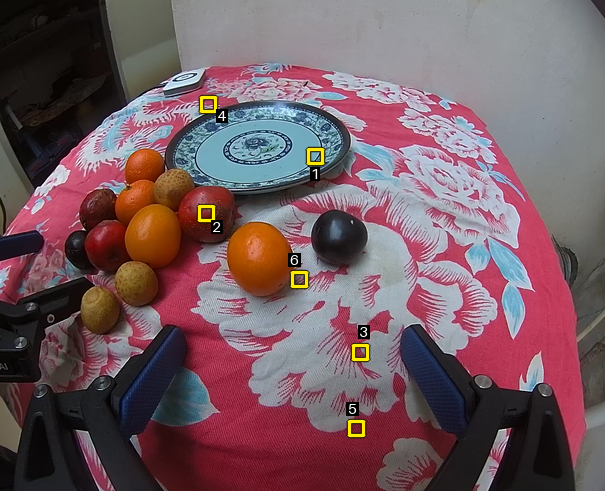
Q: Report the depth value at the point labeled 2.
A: I'd estimate 0.123 m.
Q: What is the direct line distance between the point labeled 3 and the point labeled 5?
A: Straight line: 0.034 m.
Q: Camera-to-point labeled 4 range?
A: Estimated at 0.272 m.
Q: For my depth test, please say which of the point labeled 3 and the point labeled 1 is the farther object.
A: It's the point labeled 1.
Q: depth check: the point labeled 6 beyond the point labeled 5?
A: yes
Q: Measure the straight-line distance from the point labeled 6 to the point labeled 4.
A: About 0.266 m, straight-line.
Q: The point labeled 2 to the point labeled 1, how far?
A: Best guess: 0.102 m.
